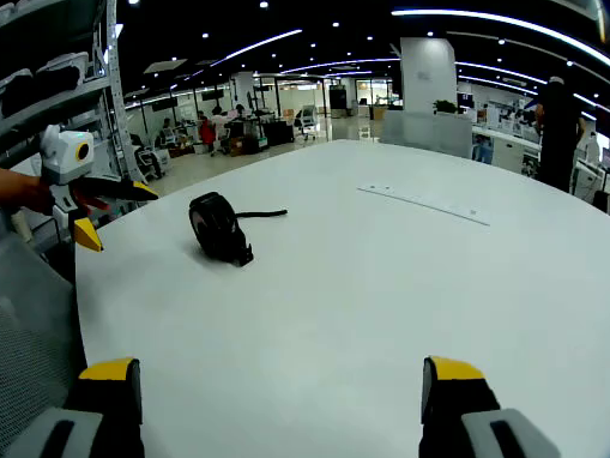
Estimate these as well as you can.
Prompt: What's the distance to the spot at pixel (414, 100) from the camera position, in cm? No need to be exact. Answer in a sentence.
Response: The spot at pixel (414, 100) appears at a camera distance of 446 centimetres.

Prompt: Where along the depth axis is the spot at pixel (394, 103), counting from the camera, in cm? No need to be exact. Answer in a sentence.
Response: In this image, the depth of the spot at pixel (394, 103) is roughly 508 centimetres.

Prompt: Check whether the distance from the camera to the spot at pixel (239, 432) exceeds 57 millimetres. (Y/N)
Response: Y.

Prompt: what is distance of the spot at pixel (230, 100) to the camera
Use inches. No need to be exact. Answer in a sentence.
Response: In this image, the depth of the spot at pixel (230, 100) is roughly 219 inches.

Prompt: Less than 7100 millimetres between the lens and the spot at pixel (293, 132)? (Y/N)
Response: Y.

